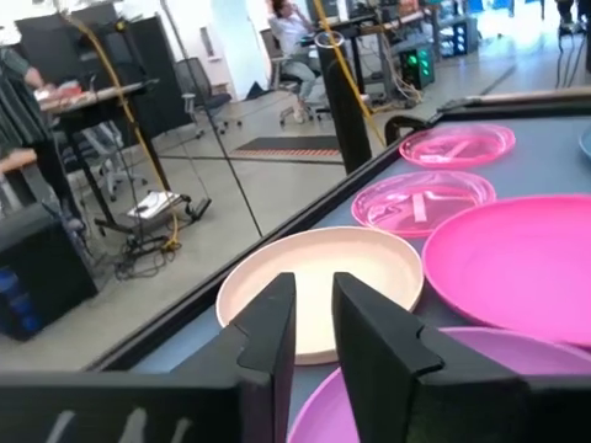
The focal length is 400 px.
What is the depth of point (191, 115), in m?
5.85
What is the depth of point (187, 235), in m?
2.91
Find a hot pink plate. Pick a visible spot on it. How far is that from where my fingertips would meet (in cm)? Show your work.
Where the fingertips would meet: pixel (318, 295), depth ≈ 11.0 cm
Hot pink plate: pixel (403, 207), depth ≈ 48.2 cm
Ahead = object depth − fingertip depth = 48.2 − 11.0 = 37.2 cm
Right of the fingertips ≈ 13.7 cm
Down from the fingertips ≈ -4.1 cm
Total distance = √(ahead² + right² + down²) = √(37.2² + 13.7² + (-4.1)²) = 39.9 cm
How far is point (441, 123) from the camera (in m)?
0.73
